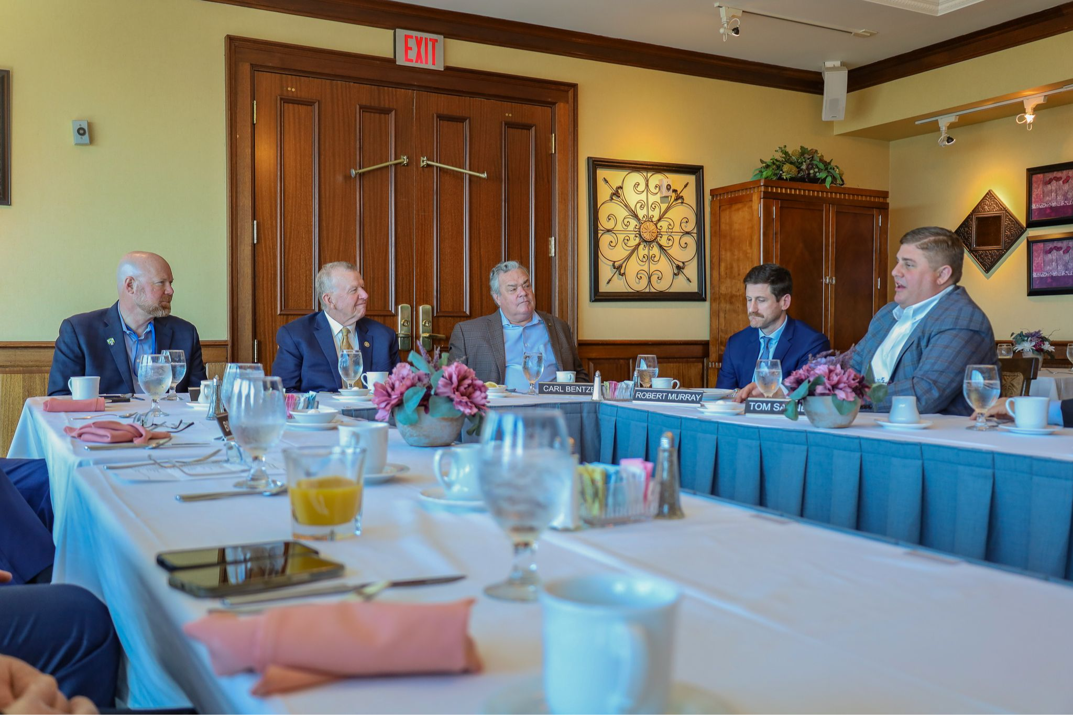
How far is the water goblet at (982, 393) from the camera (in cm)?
220.3
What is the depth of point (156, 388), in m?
2.453
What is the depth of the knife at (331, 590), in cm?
83.9
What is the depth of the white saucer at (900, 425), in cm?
230.3
